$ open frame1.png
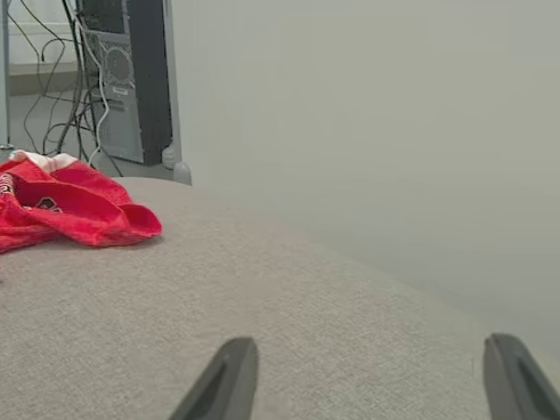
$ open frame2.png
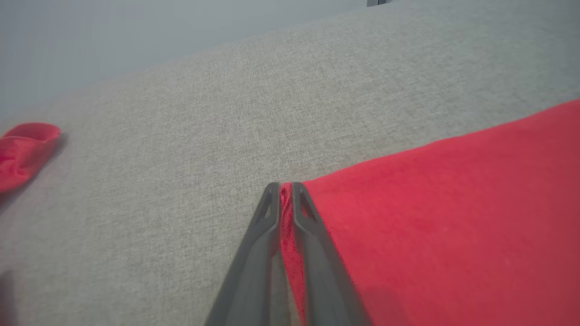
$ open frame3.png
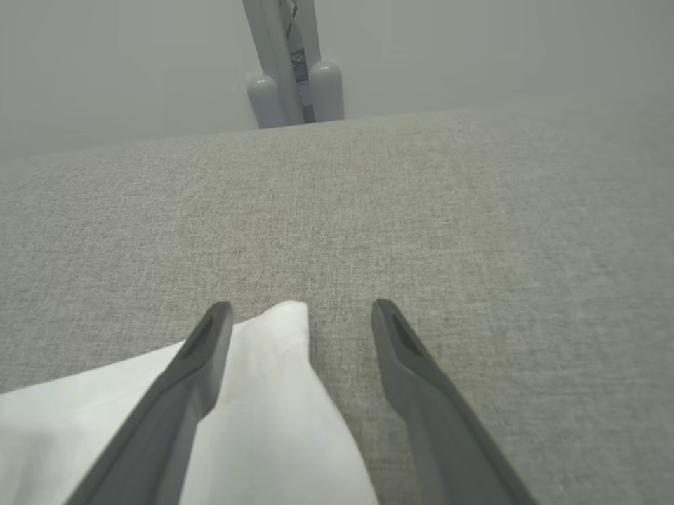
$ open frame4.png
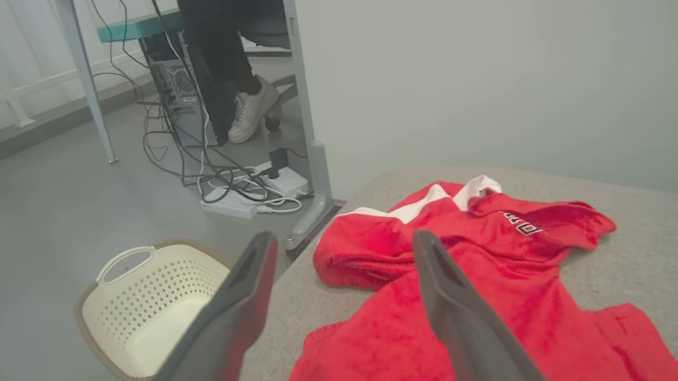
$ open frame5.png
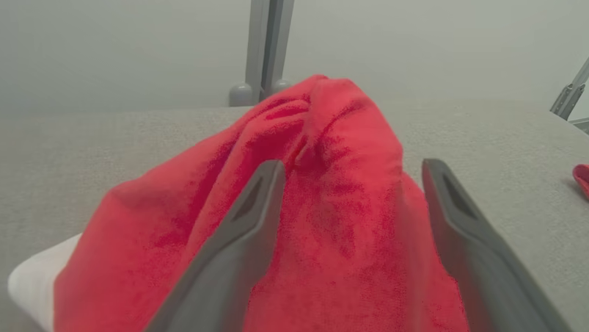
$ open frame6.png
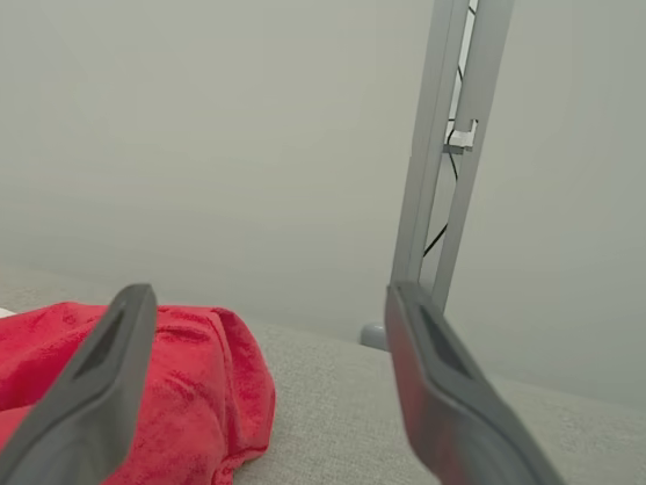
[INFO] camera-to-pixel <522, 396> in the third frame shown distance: 12.2 centimeters
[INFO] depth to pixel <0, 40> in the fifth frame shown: 48.0 centimeters
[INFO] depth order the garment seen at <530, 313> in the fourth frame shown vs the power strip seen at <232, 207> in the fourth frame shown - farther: The power strip
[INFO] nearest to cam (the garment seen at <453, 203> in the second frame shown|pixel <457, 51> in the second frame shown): The garment seen at <453, 203> in the second frame shown
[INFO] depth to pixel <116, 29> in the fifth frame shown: 51.7 centimeters
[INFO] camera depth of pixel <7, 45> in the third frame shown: 35.0 centimeters
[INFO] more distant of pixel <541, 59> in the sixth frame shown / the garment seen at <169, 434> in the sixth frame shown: Pixel <541, 59> in the sixth frame shown
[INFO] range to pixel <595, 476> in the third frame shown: 10.8 centimeters
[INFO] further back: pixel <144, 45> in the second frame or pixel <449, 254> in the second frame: Pixel <144, 45> in the second frame
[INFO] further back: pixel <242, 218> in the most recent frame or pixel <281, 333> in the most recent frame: Pixel <242, 218> in the most recent frame
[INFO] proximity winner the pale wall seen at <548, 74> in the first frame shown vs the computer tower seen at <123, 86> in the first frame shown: The pale wall
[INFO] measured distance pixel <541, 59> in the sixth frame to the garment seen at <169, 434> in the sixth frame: 53.4 centimeters
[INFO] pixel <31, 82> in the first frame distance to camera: 223.0 centimeters
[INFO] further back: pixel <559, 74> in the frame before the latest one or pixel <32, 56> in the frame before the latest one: Pixel <559, 74> in the frame before the latest one
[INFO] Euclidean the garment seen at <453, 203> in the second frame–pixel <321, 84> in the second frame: 10.1 centimeters
